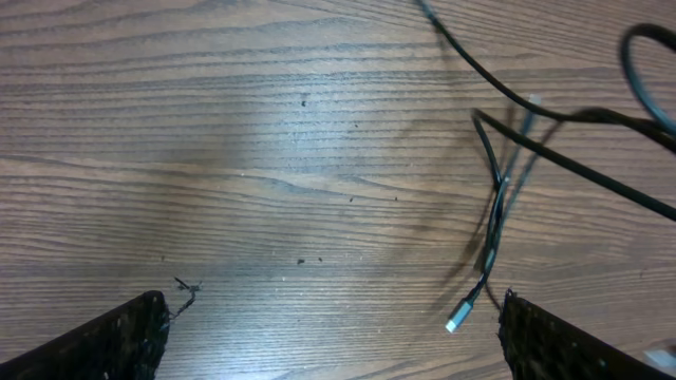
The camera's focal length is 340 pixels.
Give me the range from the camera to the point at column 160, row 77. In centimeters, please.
Maybe 23.2 centimeters.
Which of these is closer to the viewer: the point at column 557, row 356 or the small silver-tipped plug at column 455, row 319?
The point at column 557, row 356 is closest.
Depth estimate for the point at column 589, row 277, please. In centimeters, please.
Approximately 35.1 centimeters.
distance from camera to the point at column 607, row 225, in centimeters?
About 34.8 centimeters.
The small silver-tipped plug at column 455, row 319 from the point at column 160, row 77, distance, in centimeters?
Looks like 31.3 centimeters.
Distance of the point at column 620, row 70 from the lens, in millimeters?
328 millimeters, roughly.
